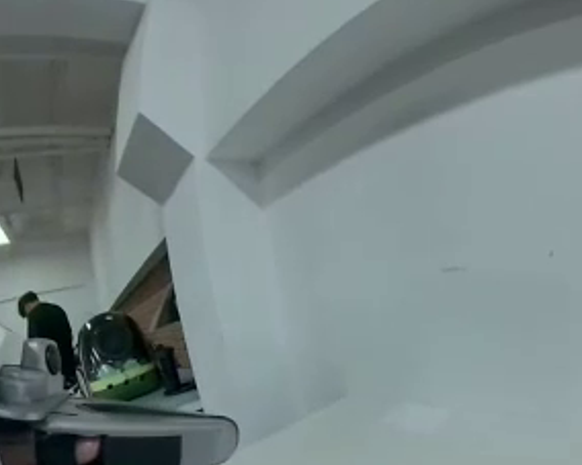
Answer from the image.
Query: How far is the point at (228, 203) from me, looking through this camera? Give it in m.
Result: 0.978 m.
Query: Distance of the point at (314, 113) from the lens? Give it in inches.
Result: 31.8 in.
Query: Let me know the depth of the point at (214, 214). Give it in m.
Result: 0.947 m.
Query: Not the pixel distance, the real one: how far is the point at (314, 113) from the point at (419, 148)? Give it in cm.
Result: 32.7 cm.
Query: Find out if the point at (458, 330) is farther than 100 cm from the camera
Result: No.
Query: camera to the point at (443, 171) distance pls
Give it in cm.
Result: 52.2 cm.
